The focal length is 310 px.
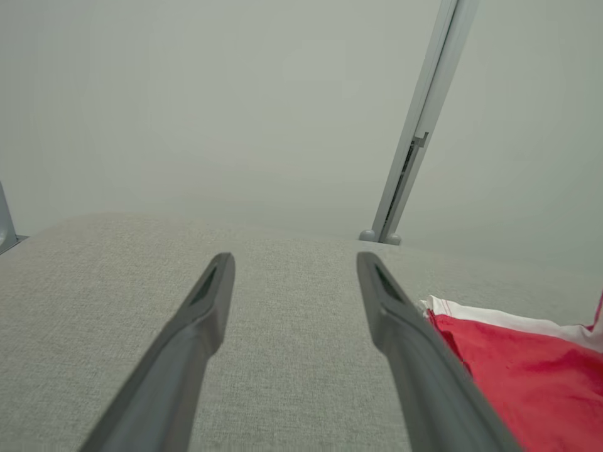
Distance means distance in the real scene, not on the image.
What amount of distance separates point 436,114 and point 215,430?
0.732 m

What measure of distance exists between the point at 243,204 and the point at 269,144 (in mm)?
166

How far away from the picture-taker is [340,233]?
0.814 meters

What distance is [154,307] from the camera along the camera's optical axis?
26.4 centimetres

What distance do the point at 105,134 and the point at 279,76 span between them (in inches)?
16.43

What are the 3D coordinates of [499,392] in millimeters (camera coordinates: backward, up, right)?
(-222, -127, 150)

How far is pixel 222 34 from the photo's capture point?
62.5cm

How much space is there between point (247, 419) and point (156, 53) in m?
0.705

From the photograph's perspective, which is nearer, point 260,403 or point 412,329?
point 412,329

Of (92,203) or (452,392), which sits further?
(92,203)

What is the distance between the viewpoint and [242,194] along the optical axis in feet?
2.520

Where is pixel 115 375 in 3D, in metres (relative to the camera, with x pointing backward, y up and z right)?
(-0.200, -0.101, -0.125)

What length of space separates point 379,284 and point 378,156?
691mm

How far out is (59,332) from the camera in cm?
22.7

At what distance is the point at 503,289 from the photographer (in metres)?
0.385

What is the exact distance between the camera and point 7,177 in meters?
0.740

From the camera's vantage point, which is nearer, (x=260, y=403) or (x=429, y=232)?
(x=260, y=403)

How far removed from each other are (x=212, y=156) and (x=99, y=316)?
0.539m

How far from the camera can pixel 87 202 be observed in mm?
773

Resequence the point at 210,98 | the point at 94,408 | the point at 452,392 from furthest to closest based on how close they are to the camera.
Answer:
the point at 210,98
the point at 94,408
the point at 452,392

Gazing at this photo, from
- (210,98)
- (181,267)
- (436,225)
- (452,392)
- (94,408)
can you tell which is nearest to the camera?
(452,392)

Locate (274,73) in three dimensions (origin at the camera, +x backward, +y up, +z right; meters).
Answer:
(-0.656, 0.322, -0.056)

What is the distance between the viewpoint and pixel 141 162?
2.399ft
